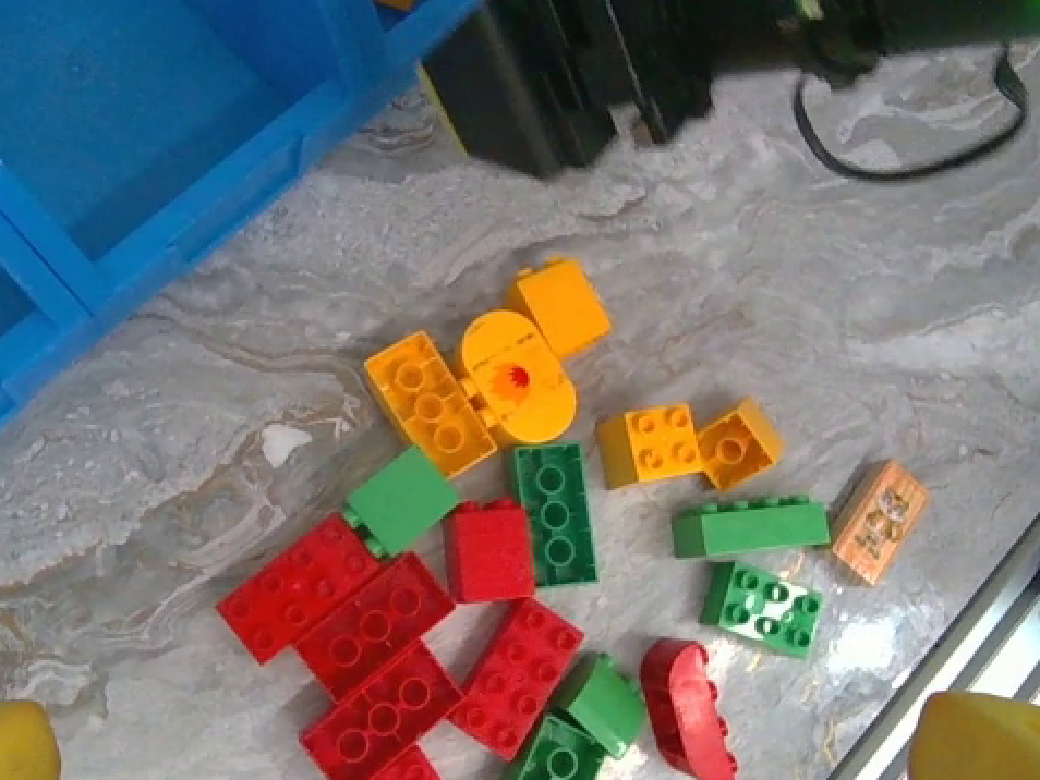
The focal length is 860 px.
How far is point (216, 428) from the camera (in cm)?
38.2
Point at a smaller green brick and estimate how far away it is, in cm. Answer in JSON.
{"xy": [757, 606], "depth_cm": 39.8}
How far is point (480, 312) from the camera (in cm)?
41.7
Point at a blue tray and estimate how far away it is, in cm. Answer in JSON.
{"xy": [103, 75], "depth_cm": 39.8}
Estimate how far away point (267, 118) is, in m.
0.408
